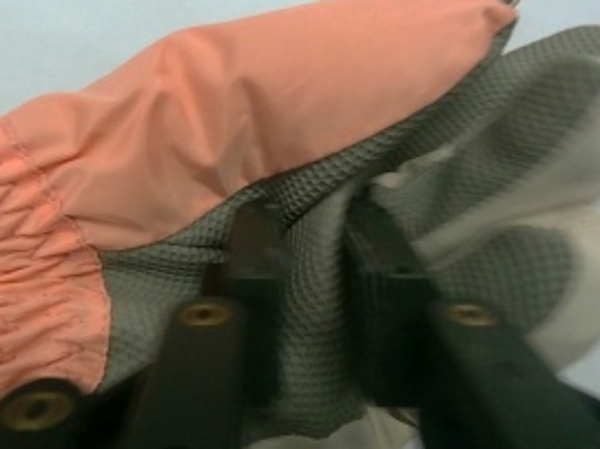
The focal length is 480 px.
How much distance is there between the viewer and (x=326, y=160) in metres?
0.103

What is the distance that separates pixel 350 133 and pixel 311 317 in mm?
39

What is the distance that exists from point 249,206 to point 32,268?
0.052 metres

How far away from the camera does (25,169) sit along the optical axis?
0.340ft

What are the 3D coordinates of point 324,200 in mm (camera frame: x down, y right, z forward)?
(-5, 5, 102)

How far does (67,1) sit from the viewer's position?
0.157 m

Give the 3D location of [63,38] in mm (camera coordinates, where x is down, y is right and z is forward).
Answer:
(-61, -78, 151)

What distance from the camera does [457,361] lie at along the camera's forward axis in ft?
0.205

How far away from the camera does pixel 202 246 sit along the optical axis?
11.0cm

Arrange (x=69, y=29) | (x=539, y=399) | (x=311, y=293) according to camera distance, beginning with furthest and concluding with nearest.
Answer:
1. (x=69, y=29)
2. (x=311, y=293)
3. (x=539, y=399)

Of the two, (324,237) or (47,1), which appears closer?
(324,237)

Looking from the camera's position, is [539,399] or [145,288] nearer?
[539,399]

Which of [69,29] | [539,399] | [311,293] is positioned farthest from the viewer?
[69,29]

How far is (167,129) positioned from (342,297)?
0.052m

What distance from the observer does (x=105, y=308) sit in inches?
4.19

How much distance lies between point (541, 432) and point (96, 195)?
91mm

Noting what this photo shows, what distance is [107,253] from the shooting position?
110mm

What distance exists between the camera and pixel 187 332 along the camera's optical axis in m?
0.066

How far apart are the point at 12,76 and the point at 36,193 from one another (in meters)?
0.065

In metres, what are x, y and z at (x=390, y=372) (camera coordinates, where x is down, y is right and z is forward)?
(0.023, 0.014, 0.077)

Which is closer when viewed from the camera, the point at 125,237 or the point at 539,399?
the point at 539,399

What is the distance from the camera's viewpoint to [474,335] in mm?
67

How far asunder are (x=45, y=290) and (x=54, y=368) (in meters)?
0.018
